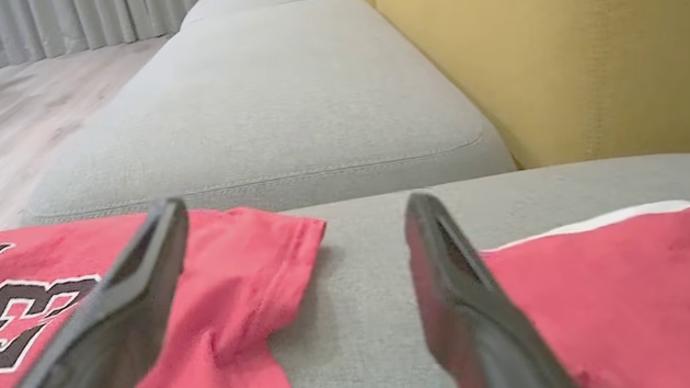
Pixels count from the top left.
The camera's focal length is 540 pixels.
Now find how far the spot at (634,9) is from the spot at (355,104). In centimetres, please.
They're about 28.3 cm apart.
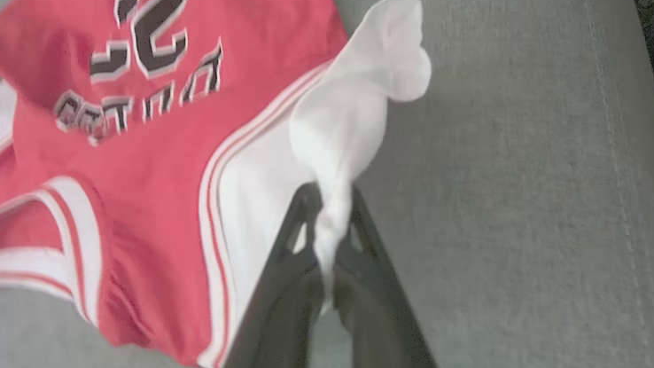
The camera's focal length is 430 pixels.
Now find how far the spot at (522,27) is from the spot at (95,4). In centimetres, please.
They're about 26.4 cm apart.
